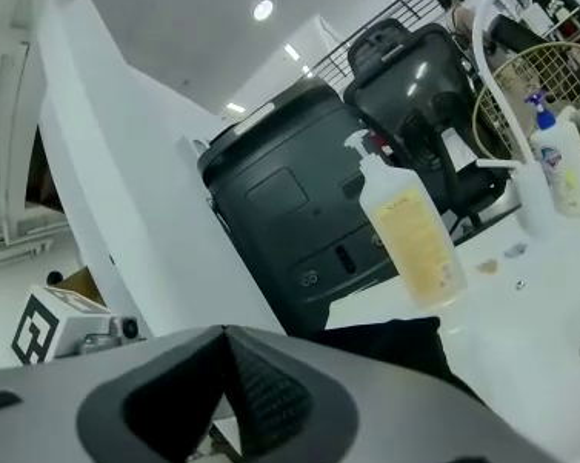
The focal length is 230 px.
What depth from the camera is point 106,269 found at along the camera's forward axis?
3.502ft

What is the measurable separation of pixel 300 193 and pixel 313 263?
206 mm

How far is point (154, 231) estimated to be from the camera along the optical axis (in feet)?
1.50

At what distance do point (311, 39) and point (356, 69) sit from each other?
226.54 inches

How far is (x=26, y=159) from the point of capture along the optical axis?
116.8 centimetres

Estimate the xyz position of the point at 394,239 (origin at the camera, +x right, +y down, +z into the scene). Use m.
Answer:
(0.164, 0.013, 0.368)

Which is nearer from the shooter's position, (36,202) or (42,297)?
(42,297)

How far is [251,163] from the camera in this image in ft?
2.18

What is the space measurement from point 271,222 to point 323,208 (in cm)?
15.5

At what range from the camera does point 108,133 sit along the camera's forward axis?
0.44 m

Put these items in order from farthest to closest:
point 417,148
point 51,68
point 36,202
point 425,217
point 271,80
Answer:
point 271,80 → point 36,202 → point 417,148 → point 51,68 → point 425,217

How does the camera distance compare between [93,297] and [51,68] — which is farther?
[93,297]

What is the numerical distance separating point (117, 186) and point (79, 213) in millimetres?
1075

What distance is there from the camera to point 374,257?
66.2cm

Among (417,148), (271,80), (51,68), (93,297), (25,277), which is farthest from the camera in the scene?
(271,80)

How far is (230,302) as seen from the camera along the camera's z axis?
1.839ft

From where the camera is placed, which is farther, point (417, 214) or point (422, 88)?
point (422, 88)

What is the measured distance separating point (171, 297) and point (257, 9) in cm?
585.4

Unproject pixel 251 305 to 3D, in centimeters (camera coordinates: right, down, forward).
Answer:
(-9.9, 20.4, 62.3)

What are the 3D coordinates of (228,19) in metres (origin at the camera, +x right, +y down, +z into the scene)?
(-0.988, -4.349, 3.568)

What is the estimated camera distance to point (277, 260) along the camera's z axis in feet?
2.31

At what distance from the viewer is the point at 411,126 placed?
92.4 centimetres

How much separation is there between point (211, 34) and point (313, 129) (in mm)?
5034
